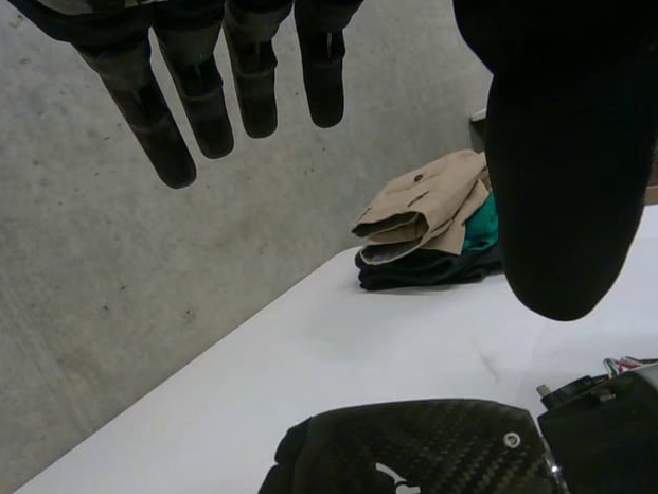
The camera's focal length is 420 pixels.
How far is the point at (x=83, y=435) away from the point at (x=132, y=214)? (in centimeters) Tell me briefly. Roughly 33.6 centimetres.
Measure the straight-line distance from the point at (x=96, y=91) to the point at (x=106, y=383). (in centimeters) Tell me briefly. ~45.2 centimetres
How far is the point at (x=113, y=447) from me, looking through this camera? (in centimeters) Answer in a sentence. Its depth is about 53.2 centimetres.
Need depth of the point at (x=169, y=477) from the camera. (in centimeters) Answer in a sentence. It's roughly 42.8 centimetres from the lens.
How far away from the viewer does the point at (x=132, y=214) sit? (in centimeters) Answer in a sentence. The camera is 67.4 centimetres from the point at (x=132, y=214).
